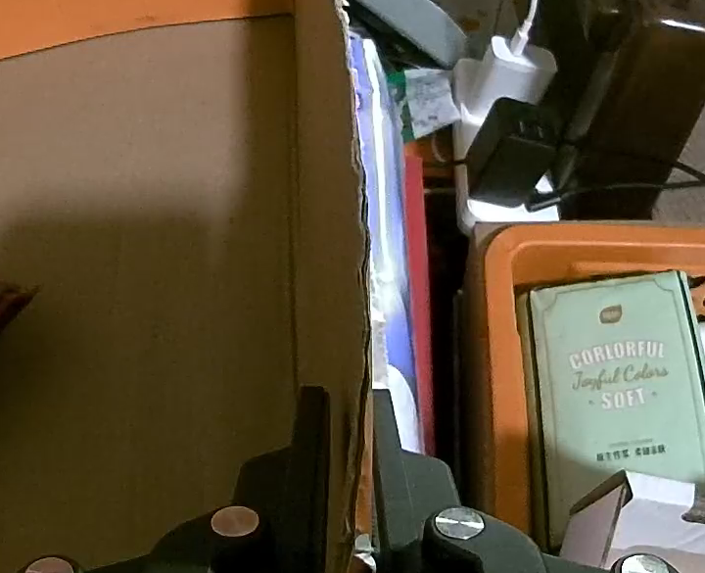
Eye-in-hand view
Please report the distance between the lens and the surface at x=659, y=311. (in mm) 259 mm
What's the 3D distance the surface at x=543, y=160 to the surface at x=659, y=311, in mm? 168 mm
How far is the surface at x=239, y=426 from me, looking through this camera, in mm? 177 mm
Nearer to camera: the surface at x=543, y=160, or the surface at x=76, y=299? the surface at x=76, y=299
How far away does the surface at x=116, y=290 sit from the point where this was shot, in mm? 200 mm
